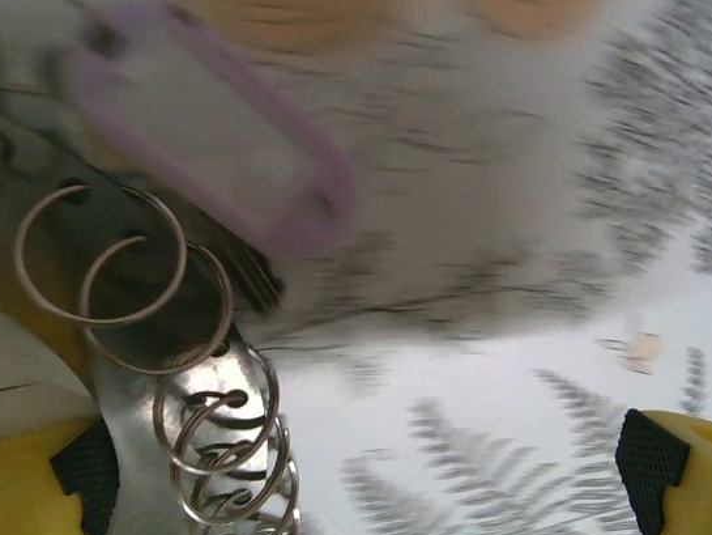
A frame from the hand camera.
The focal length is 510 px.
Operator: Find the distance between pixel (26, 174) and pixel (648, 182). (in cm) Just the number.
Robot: 11.4
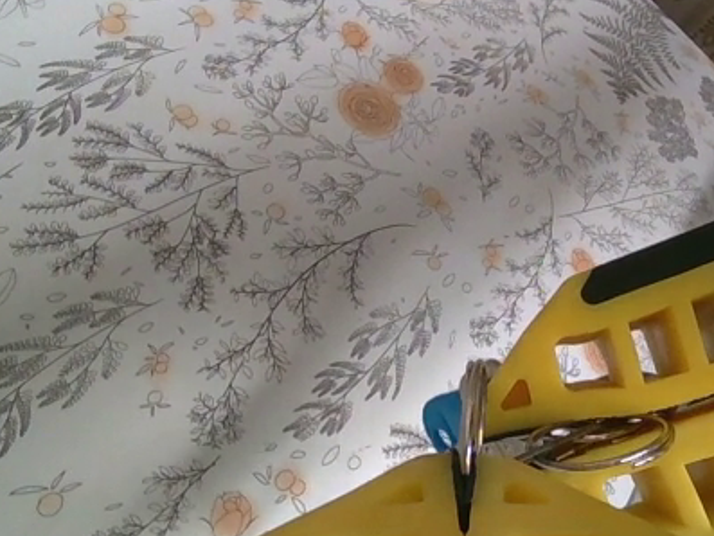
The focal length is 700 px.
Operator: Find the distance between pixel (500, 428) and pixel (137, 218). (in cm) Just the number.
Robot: 25.1
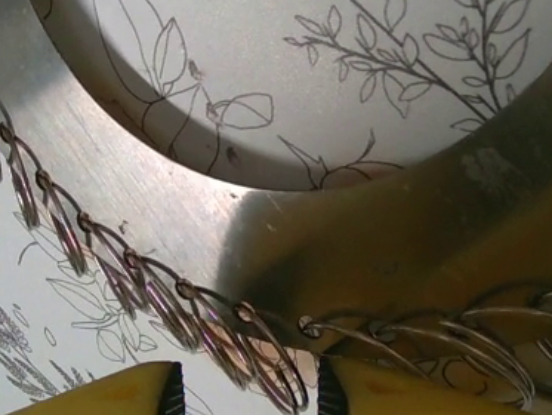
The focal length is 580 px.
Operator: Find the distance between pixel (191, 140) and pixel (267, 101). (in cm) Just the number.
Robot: 1.7
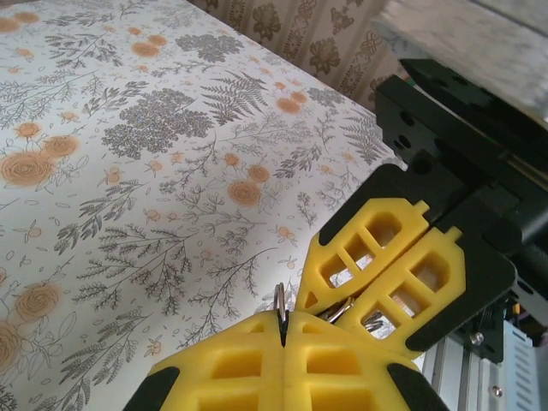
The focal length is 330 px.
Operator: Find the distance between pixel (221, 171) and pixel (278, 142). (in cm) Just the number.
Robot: 11.1
